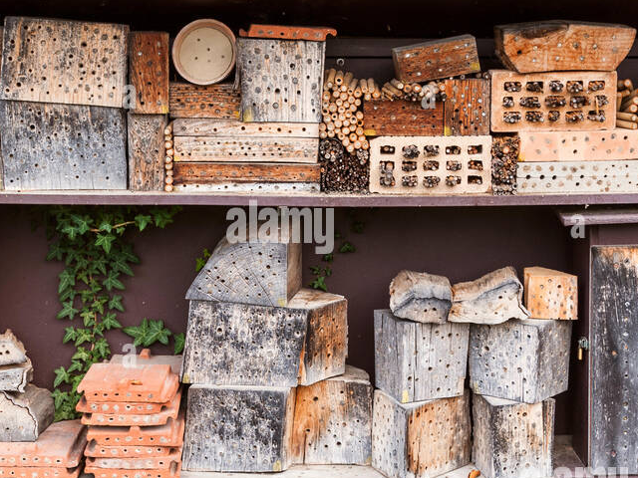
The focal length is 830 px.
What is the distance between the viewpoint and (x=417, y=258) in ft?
12.1

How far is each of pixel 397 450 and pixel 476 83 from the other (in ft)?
4.85

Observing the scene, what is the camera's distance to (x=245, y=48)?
3.23 metres

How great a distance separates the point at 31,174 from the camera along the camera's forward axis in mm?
3222

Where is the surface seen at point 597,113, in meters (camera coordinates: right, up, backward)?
(1.08, 0.49, -3.29)

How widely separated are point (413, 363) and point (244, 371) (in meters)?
0.66

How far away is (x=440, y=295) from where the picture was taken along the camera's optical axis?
10.7ft

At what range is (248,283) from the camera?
3257 millimetres

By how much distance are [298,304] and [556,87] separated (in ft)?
4.29

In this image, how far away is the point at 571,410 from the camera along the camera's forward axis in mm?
3658

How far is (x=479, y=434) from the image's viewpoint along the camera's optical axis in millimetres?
3382

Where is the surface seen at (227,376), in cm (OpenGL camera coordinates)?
(-36, -55, -327)

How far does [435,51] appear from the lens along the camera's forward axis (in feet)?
10.9

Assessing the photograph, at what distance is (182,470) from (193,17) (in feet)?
6.14

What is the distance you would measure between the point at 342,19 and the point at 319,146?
1.94ft

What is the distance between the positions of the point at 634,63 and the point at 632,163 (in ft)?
2.02

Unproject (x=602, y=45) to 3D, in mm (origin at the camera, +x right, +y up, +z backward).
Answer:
(1089, 744, -3290)

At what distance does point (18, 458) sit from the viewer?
319 centimetres
